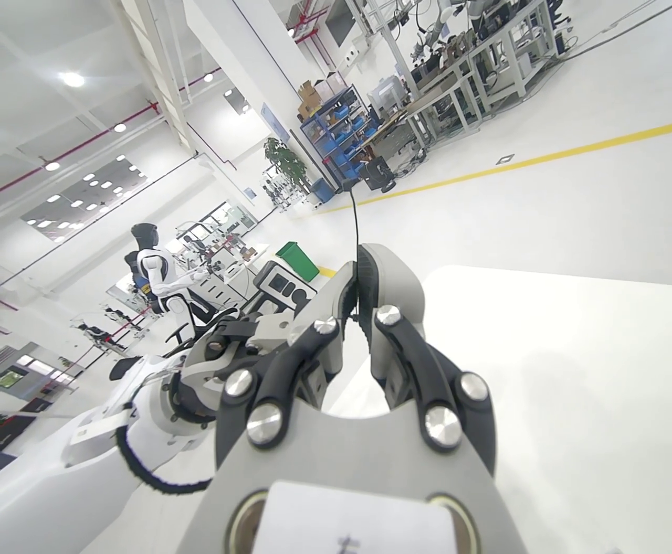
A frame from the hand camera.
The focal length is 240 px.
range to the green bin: 2.6 meters
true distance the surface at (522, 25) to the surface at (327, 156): 3.3 meters
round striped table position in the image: Not in the image
